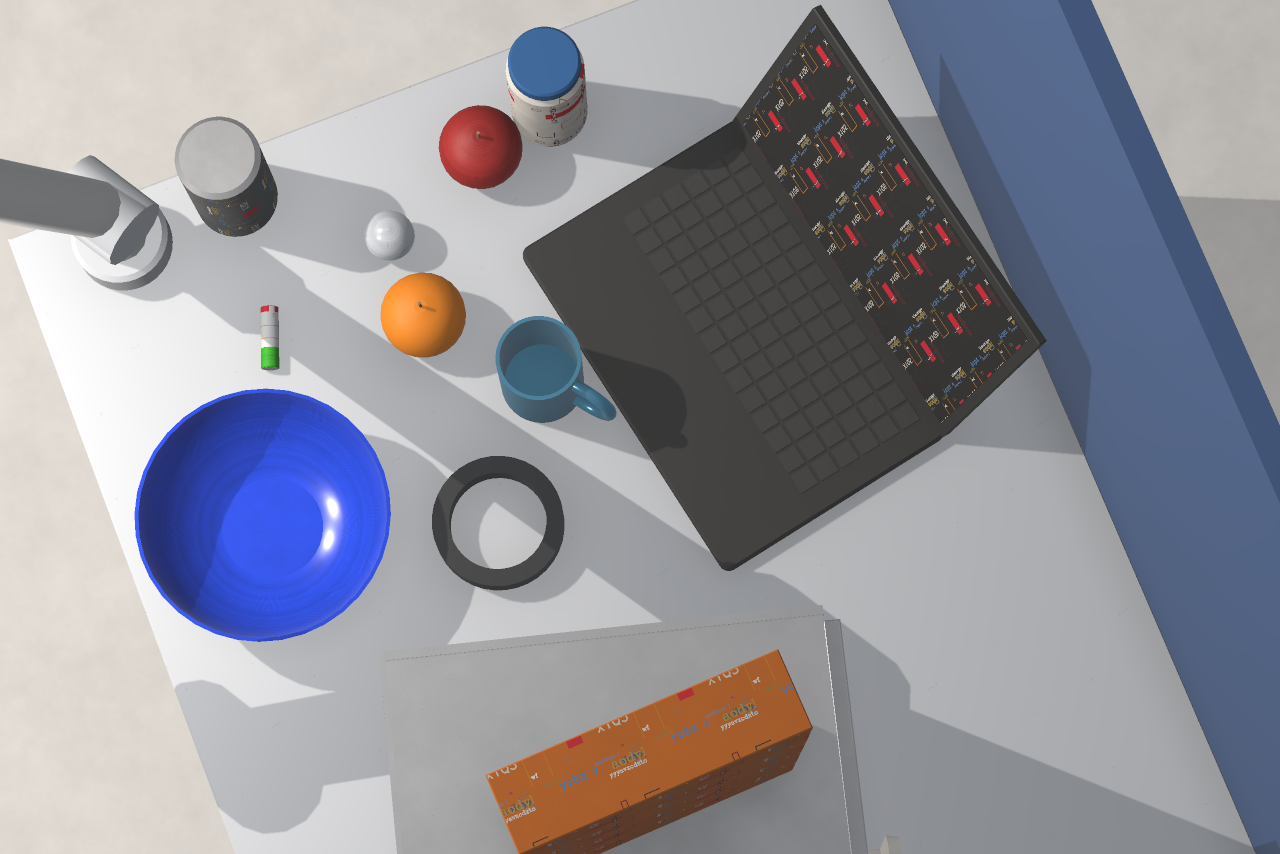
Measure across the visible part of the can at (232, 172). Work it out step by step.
True size ~ 6.4 cm
Opposite edges: (189, 195), (264, 157)
Size in the image = sqrt((264 - 189)**2 + (195 - 157)**2) = 84 px
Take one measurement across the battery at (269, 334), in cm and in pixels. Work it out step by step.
True size ~ 5.1 cm
Opposite edges: (269, 305), (269, 369)
Size in the image = 369 - 305 = 64 px
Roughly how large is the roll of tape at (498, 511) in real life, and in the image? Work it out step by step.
True size ~ 10.5 cm
Opposite edges: (498, 456), (498, 589)
Size in the image = 589 - 456 = 133 px
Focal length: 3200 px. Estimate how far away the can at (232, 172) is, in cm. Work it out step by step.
Depth = focal length * true size / size in the image = 3200 * 6.4 / 84 = 243.8 cm
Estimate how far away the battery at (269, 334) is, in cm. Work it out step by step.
Depth = focal length * true size / size in the image = 3200 * 5.1 / 64 = 255.0 cm
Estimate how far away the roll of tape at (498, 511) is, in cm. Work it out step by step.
Depth = focal length * true size / size in the image = 3200 * 10.5 / 133 = 252.6 cm
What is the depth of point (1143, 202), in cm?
204.1
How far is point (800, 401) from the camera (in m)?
2.520
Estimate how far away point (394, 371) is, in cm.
254.0
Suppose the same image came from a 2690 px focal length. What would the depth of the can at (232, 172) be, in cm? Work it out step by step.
Depth = focal length * true size / size in the image = 2690 * 6.4 / 84 = 205.0 cm
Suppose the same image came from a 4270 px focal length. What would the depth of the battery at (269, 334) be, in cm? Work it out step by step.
Depth = focal length * true size / size in the image = 4270 * 5.1 / 64 = 340.3 cm
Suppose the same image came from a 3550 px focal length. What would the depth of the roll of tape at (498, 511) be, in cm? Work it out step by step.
Depth = focal length * true size / size in the image = 3550 * 10.5 / 133 = 280.3 cm
